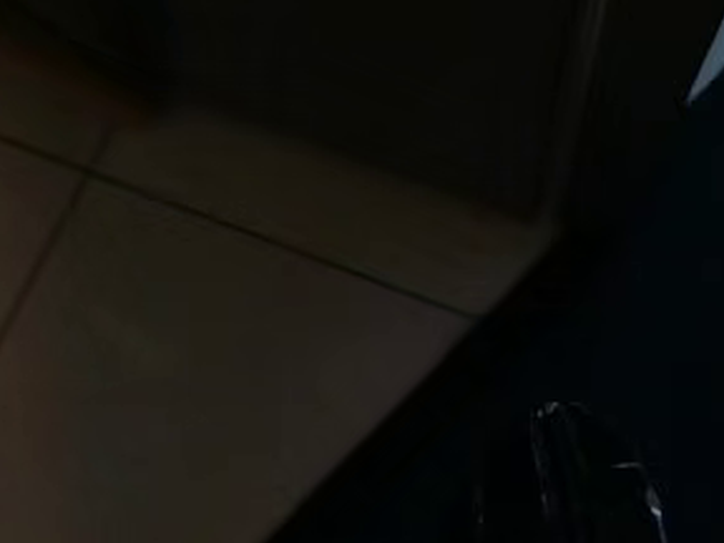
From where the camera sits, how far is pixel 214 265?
32.26 inches

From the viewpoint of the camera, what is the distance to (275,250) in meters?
0.817

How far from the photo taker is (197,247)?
32.51 inches

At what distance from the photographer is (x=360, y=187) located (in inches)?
32.42

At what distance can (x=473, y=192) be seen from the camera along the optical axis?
77.8 cm

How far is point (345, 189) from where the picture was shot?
0.824 meters

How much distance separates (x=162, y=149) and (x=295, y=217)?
12.5 centimetres

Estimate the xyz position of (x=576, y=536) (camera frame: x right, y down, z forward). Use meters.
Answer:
(0.017, 0.021, 0.079)

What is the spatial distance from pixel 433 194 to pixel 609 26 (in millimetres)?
337

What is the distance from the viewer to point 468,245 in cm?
79.5

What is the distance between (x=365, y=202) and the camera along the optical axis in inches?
32.24

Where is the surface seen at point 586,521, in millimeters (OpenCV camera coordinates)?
(18, 20, 80)

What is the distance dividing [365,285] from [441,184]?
3.79 inches

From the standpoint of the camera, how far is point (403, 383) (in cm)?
76.9

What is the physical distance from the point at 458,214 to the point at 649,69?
313mm

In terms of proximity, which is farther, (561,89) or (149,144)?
(149,144)

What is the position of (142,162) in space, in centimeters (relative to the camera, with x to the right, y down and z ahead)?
(-17.3, -8.7, 85.4)

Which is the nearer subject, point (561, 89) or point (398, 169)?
point (561, 89)

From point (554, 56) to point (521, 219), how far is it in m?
0.265

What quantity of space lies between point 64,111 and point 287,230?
0.701 feet
